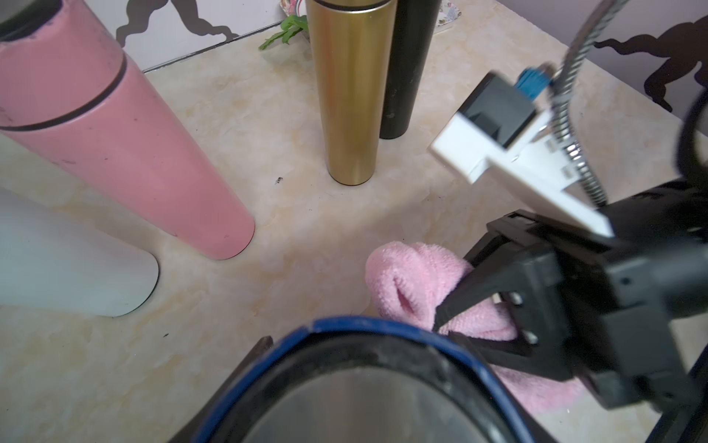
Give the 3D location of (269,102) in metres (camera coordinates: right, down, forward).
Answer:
(-0.133, -0.157, 0.378)

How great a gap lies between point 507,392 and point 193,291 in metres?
0.289

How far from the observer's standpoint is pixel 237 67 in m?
0.409

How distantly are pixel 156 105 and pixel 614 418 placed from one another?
431 mm

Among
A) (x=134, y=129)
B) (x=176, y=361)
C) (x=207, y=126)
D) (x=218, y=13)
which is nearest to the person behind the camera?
(x=134, y=129)

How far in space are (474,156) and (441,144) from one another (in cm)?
1.7

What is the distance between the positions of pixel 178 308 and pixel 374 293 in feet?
0.748

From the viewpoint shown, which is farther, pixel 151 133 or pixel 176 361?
pixel 176 361

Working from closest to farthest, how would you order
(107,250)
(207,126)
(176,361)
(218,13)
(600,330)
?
(600,330)
(107,250)
(176,361)
(207,126)
(218,13)

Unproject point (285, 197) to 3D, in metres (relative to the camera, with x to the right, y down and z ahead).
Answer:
(-0.088, -0.017, 0.310)

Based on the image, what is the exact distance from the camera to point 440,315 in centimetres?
14.1

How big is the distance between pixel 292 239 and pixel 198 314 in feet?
0.378

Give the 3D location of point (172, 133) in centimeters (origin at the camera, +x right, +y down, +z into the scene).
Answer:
(-11.4, -4.5, 15.2)

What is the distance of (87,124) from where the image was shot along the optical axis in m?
0.113

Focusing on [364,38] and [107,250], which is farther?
[107,250]

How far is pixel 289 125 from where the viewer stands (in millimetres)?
361

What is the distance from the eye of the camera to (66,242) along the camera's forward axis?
0.584 feet

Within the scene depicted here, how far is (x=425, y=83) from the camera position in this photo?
40.9 centimetres

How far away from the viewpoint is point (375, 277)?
0.455 ft

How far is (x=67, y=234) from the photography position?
0.180 meters

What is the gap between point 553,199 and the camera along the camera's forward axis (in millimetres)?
117

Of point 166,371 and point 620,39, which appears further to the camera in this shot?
point 620,39

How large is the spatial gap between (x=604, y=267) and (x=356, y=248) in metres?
0.215
